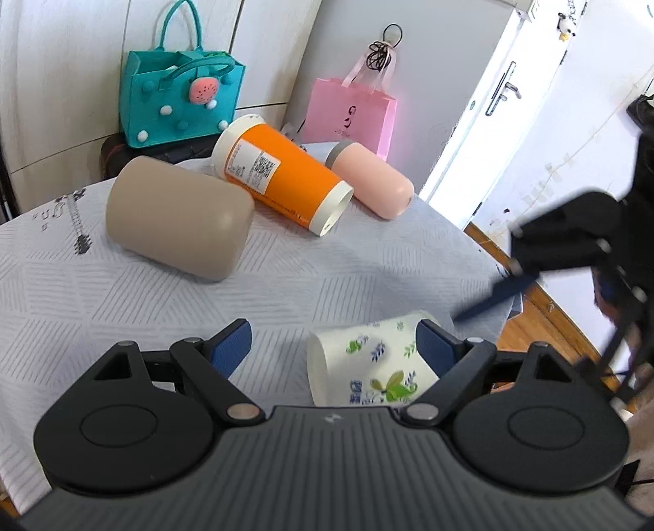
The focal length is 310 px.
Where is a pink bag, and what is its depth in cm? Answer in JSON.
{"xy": [346, 109], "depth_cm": 91.4}
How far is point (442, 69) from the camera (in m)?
0.724
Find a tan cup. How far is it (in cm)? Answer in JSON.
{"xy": [187, 220], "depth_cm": 19.0}
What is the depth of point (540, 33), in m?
0.670
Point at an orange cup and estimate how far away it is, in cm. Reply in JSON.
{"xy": [253, 155], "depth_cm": 27.5}
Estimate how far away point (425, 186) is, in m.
0.919
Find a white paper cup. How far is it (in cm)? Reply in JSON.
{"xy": [373, 364], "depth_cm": 16.6}
